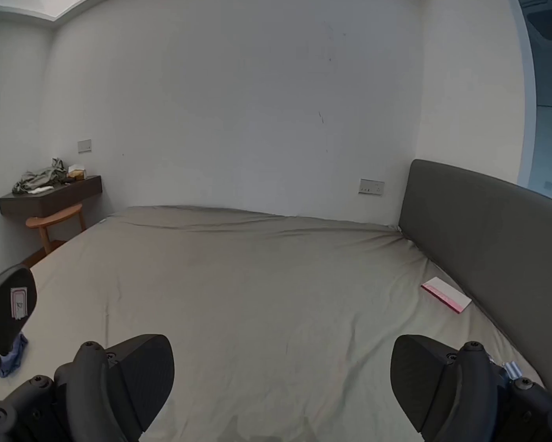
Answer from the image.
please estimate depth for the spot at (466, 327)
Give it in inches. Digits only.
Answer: 20.4
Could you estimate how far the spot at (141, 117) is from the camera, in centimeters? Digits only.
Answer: 126.5
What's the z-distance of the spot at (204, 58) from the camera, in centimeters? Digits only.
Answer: 114.1
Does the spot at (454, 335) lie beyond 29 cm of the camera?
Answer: yep
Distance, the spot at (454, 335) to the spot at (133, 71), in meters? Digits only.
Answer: 2.238
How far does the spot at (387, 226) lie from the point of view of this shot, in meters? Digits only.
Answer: 1.443
